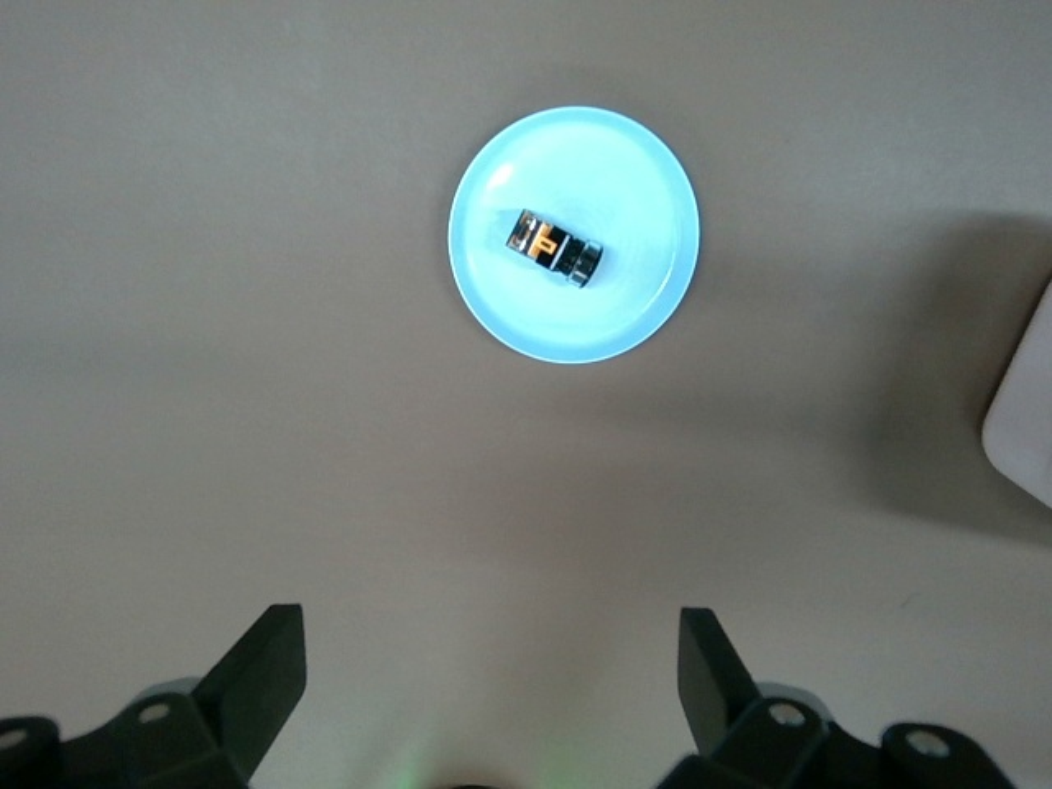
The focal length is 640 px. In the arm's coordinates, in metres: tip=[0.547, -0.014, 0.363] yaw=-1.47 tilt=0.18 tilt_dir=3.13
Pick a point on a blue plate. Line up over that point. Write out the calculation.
Blue plate: at (585, 168)
Spot straight below the gripper: (527, 357)
Gap right in the picture ≈ 0.048 m
Gap up in the picture ≈ 0.144 m
Picture right, in the arm's axes = (cos(yaw), sin(yaw)) = (cos(-1.47), sin(-1.47)) = (0.101, -0.995)
Picture up, in the arm's axes = (-sin(yaw), cos(yaw)) = (0.995, 0.101)
Move = gap right * picture right + gap up * picture up = 0.048 * (0.101, -0.995) + 0.144 * (0.995, 0.101) = (0.148, -0.033) m
New position = tip + move = (0.547, -0.014) + (0.148, -0.033) = (0.695, -0.047) m
Distance to move = sqrt(0.148^2 + (-0.033)^2) = 0.152 m
Lined up before moving (within 0.02 m)? 0.152 >= 0.02, so no
